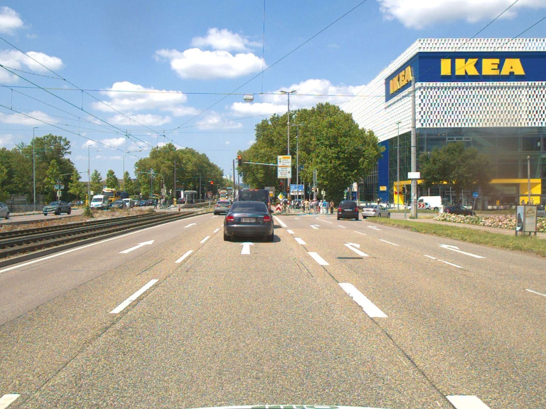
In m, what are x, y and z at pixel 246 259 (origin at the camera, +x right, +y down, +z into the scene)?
(-0.69, 1.34, 14.10)

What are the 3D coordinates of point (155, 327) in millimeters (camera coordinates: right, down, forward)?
(-1414, 1409, 6589)

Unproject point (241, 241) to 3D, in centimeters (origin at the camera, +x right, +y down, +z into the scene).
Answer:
(-113, 128, 1991)

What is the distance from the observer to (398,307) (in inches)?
309

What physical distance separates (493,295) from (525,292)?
75 cm

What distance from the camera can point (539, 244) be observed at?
1703 centimetres

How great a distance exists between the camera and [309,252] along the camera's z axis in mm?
16012

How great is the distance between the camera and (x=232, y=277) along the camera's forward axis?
10.7 m

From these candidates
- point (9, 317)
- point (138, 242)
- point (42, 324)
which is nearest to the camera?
point (42, 324)

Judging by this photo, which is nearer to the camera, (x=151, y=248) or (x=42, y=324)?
(x=42, y=324)

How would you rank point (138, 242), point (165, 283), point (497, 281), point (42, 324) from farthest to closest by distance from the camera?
point (138, 242)
point (497, 281)
point (165, 283)
point (42, 324)

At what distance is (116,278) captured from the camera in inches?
414

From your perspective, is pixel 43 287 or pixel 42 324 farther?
pixel 43 287

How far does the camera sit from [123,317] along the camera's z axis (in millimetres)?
7004

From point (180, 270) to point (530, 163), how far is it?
13.7 meters

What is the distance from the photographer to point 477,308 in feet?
26.1

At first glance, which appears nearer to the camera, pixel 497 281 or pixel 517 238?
pixel 497 281

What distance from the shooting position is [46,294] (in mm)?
8727

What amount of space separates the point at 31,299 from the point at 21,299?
15 cm

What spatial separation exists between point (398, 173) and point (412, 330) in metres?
74.6

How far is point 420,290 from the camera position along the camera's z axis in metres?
9.56

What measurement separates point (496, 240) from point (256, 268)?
36.7 ft

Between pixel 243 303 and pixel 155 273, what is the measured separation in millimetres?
3676
